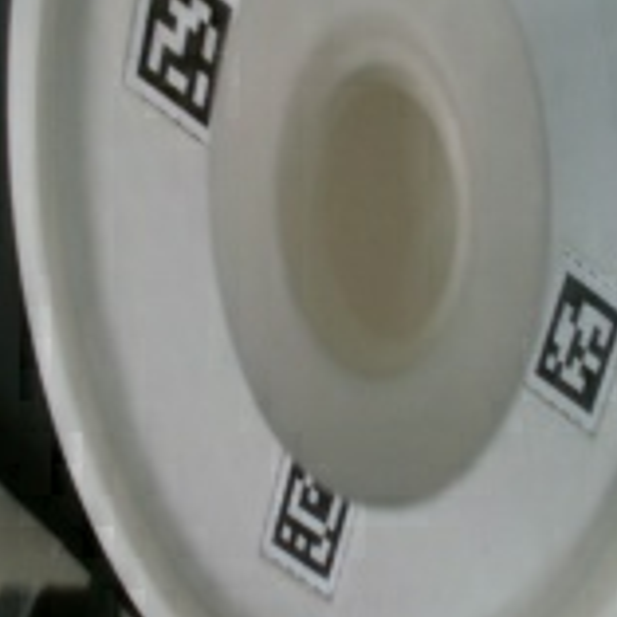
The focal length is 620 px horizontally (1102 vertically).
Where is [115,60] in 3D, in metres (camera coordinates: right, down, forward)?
(-0.054, -0.039, 0.176)

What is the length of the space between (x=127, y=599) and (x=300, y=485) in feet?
0.203

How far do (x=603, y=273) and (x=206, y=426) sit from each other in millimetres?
126

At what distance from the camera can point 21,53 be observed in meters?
0.166

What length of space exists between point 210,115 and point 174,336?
0.039 metres

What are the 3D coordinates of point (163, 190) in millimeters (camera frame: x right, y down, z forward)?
(-42, -19, 183)

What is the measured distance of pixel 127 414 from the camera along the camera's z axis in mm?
194

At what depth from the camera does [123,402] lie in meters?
0.193

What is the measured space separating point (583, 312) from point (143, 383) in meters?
0.137

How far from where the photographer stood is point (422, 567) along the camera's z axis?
0.676 ft

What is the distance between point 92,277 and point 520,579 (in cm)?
14.8

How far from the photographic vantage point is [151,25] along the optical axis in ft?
0.573

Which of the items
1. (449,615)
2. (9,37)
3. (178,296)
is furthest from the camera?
(449,615)

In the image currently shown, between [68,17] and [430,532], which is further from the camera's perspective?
[430,532]

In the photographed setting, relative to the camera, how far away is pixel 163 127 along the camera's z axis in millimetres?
180

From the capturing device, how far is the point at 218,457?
0.650 feet

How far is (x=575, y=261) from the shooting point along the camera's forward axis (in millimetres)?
187

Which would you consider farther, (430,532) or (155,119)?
(430,532)

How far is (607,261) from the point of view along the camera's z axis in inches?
7.35

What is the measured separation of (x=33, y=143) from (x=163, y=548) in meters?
0.078

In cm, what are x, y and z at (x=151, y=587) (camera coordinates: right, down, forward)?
(-4.8, 4.9, 19.6)

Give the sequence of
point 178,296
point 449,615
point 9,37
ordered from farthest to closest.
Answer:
point 449,615
point 178,296
point 9,37
